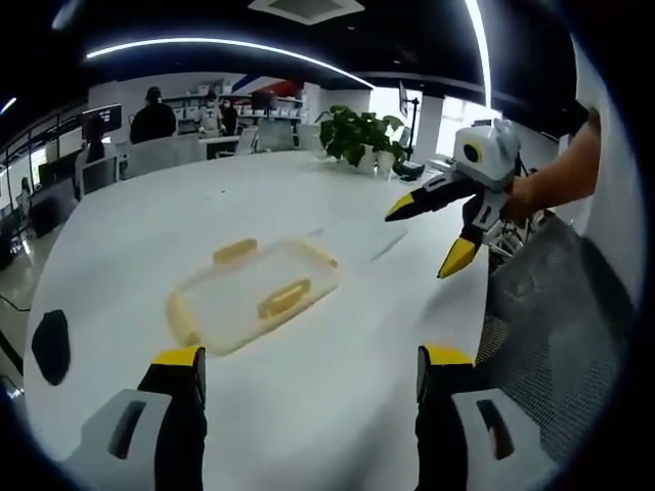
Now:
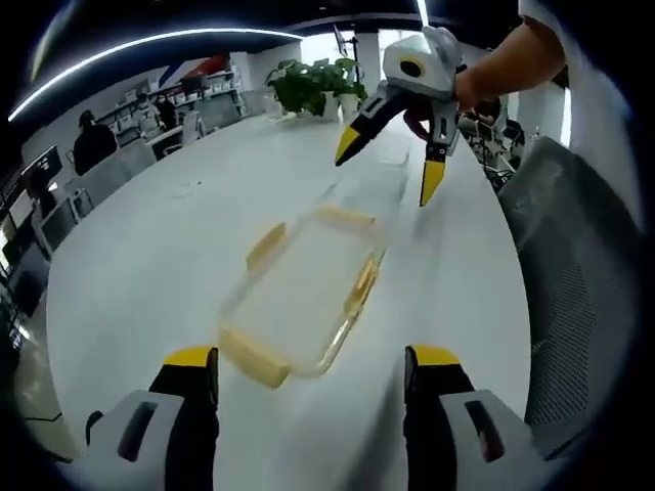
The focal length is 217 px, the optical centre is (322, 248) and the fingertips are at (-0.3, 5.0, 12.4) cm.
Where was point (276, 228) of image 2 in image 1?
[246, 241]
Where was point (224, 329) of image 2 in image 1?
[174, 294]
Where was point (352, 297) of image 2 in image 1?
[266, 306]
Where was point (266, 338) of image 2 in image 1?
[198, 311]
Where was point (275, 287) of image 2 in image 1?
[227, 283]
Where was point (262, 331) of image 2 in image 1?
[198, 307]
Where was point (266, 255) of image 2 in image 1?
[234, 259]
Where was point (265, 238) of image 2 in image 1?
[234, 245]
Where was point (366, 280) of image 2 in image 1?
[288, 300]
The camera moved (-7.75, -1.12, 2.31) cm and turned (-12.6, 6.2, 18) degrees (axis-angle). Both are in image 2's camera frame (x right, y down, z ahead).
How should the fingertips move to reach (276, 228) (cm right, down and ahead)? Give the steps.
Match in image 1: (246, 241)
Lens distortion: small
With the camera's turn undone = (246, 241) rotated by (12.6, -6.2, -18) degrees = (211, 221)
Disparity in x = 211 - 276 = -65 px
Pixels from centre = 211 - 322 = -111 px
Depth = (focal length · move right - pixels from centre · move ahead) / disparity = (217 · (-7.75) - (-111) · 2.31) / (-65) = (-1681.75 - (-256.41)) / (-65) = -1425.34 / (-65) = 21.9 cm
Right of the camera = (x - centre x) · depth / focal length = (276 - 322) · 21.9 / 217 = -4.6 cm
Down from the camera = (y - centre y) · depth / focal length = (228 - 248) · 21.9 / 217 = -2.0 cm
Offset = (right, down, depth) - fingertips = (-4.6, -2.0, 21.9) - (-0.3, 5.0, 12.4) = (-4.3, -7.0, 9.5) cm
Between the fingers? no
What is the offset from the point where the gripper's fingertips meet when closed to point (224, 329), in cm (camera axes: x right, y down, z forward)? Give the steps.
Match in image 1: (174, 294)
Lens distortion: too large to triangulate
Estimated depth ≈ 17.2 cm
Right of the camera ≈ -8.8 cm
Down from the camera ≈ 7.4 cm
Offset = (right, down, depth) - fingertips = (-8.8, 7.4, 17.2) - (-0.3, 5.0, 12.4) = (-8.5, 2.4, 4.8) cm
Between the fingers? no
